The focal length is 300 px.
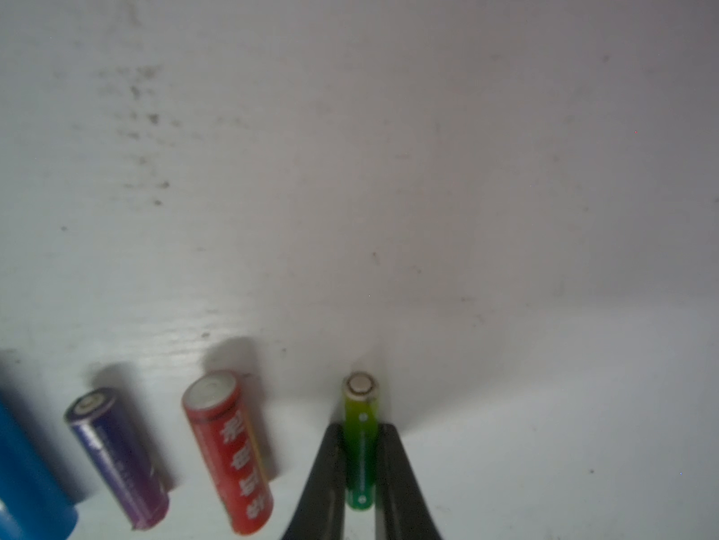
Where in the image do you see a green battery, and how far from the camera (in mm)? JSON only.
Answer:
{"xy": [360, 401], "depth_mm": 80}

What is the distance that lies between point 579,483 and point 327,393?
0.371 feet

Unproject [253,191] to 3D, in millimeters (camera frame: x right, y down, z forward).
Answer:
(-22, -15, 62)

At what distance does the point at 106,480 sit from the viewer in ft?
0.258

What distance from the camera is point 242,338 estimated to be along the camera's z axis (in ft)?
0.250

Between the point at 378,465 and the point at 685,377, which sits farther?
the point at 685,377

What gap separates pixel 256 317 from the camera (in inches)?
2.92

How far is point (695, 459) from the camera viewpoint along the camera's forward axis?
12.7 cm

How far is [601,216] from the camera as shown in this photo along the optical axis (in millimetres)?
76

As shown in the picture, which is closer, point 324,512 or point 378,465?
point 324,512

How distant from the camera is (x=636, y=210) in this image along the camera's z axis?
77 millimetres

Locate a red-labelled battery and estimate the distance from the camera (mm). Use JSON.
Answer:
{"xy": [228, 449], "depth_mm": 75}

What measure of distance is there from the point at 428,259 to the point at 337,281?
2.3 cm

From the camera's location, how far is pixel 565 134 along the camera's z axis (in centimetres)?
6.7

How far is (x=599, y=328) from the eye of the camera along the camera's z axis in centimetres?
9.1

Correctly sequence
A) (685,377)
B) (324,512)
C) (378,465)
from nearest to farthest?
(324,512)
(378,465)
(685,377)

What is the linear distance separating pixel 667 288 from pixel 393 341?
80 mm

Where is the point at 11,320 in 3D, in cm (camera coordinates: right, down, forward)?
(-7.7, 1.0, 6.5)

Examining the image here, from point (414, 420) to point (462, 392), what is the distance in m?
0.017
